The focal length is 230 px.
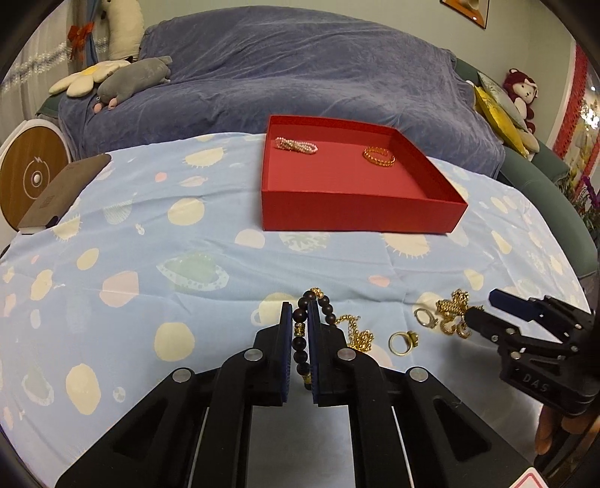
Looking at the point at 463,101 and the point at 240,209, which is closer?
the point at 240,209

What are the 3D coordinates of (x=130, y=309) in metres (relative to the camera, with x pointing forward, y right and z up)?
(0.158, -0.148, -0.049)

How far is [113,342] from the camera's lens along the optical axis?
0.135 meters

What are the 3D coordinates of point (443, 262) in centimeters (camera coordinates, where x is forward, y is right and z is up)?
(23.3, 16.4, -1.2)

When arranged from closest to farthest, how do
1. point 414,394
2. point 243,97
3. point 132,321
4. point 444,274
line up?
point 414,394, point 132,321, point 444,274, point 243,97

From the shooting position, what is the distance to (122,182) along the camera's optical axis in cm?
26.9

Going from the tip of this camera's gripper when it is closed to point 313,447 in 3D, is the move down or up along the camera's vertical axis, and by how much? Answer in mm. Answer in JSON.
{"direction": "down", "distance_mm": 93}

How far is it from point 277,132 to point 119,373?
407 mm

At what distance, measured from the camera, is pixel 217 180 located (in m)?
0.283

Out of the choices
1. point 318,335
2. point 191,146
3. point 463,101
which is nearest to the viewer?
point 318,335

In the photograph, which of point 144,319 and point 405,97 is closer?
point 144,319

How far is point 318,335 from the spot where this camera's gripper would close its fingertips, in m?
0.042

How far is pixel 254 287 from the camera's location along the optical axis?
0.186m

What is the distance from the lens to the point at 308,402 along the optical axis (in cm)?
13.5

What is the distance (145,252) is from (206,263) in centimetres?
7.3

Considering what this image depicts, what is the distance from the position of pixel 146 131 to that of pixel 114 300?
842mm

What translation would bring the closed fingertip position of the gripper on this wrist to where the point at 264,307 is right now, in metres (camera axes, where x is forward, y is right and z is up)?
(0.049, -0.029, -0.009)

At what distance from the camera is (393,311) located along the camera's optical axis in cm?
18.8

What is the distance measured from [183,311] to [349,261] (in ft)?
0.511

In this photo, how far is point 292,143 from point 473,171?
1.010m

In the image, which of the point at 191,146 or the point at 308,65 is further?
the point at 308,65

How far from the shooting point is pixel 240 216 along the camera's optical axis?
246 millimetres

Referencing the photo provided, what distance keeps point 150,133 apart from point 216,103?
287 mm

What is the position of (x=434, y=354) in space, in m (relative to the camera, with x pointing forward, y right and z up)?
(0.161, 0.114, -0.087)

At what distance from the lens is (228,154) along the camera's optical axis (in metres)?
0.333

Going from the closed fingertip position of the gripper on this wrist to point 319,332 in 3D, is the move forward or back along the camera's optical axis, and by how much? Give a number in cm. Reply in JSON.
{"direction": "back", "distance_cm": 3.9}

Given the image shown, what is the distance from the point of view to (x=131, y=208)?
0.233 m
